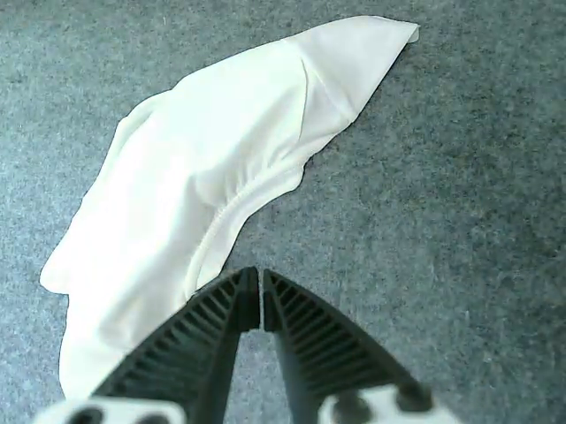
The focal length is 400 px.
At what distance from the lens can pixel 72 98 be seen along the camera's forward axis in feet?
1.230

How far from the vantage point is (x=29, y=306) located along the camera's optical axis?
0.356 metres

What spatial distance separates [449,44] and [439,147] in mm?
81

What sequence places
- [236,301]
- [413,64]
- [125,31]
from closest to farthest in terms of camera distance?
[236,301] → [413,64] → [125,31]

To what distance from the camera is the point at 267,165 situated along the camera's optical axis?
12.03 inches

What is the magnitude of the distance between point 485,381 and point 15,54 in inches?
19.82

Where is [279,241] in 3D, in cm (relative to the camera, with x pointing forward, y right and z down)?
(31.5, -0.2, 2.3)

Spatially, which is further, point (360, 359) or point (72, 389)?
point (72, 389)

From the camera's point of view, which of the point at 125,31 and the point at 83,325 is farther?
the point at 125,31

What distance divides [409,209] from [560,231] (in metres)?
0.100

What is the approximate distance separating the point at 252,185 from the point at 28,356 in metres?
0.250

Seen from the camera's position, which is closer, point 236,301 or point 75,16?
point 236,301

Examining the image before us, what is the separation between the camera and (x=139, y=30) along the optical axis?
0.369m

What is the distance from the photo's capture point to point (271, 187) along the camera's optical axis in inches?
12.38

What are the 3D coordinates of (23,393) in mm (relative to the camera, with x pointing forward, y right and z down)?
(346, -225, 157)

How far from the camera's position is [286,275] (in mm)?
309

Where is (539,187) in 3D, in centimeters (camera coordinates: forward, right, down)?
(28.1, 18.0, -1.8)

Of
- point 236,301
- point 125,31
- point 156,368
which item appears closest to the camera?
point 156,368

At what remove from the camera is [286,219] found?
1.036ft

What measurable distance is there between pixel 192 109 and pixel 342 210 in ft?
0.441

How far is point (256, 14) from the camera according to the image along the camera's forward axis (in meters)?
0.346

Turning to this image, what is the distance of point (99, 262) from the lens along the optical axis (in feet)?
0.923
